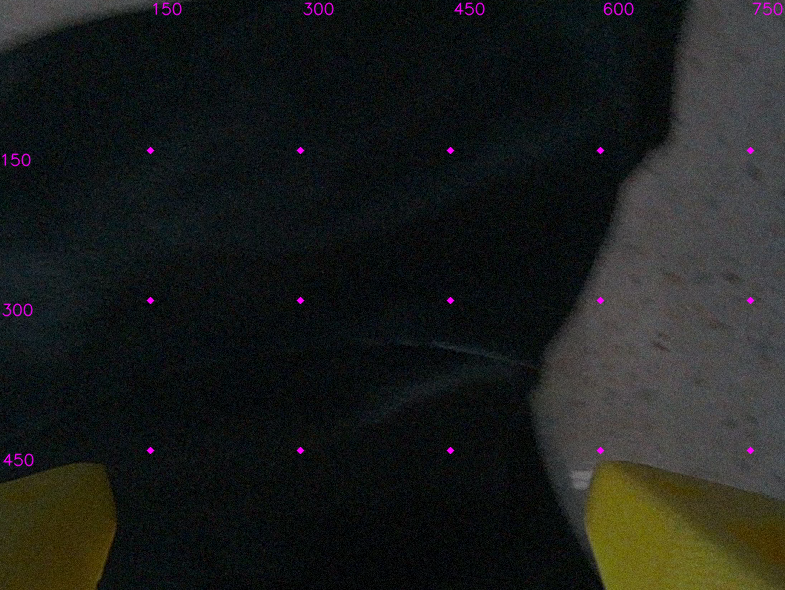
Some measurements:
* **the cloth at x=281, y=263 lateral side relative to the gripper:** Left
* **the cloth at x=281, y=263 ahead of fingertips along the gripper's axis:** 64 millimeters
